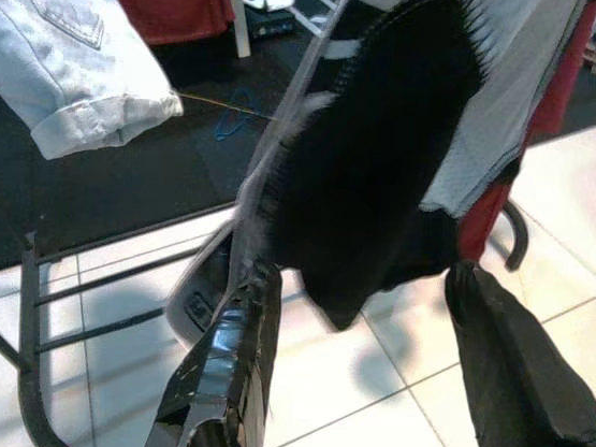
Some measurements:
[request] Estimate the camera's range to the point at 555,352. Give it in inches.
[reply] Looks like 2.8 inches.
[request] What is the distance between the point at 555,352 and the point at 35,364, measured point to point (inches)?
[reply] It's about 32.6 inches.
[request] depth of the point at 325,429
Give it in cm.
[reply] Roughly 68.7 centimeters from the viewpoint.
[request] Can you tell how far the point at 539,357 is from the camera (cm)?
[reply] The camera is 6.9 centimeters from the point at 539,357.
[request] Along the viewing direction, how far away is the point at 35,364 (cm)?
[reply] Somewhere near 72.0 centimeters.
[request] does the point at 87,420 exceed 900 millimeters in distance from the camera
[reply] no
